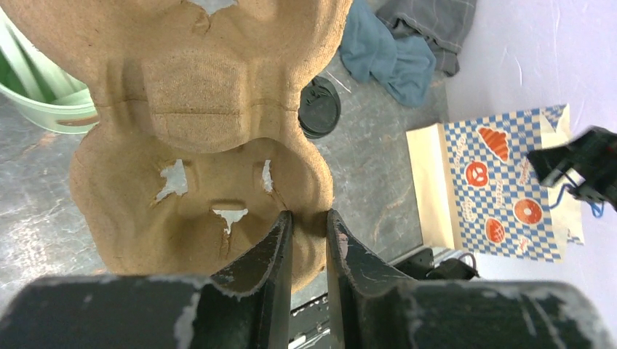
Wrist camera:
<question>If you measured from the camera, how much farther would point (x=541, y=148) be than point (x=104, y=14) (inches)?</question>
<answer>16.4 inches.</answer>
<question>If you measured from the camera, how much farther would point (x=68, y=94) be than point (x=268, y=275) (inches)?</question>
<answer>8.3 inches.</answer>
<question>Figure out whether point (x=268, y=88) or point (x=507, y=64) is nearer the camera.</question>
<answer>Point (x=268, y=88).</answer>
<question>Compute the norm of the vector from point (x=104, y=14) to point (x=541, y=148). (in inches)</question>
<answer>24.0 inches.</answer>
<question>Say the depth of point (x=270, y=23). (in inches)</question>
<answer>4.4 inches.</answer>
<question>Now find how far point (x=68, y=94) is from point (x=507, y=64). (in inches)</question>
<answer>33.4 inches.</answer>
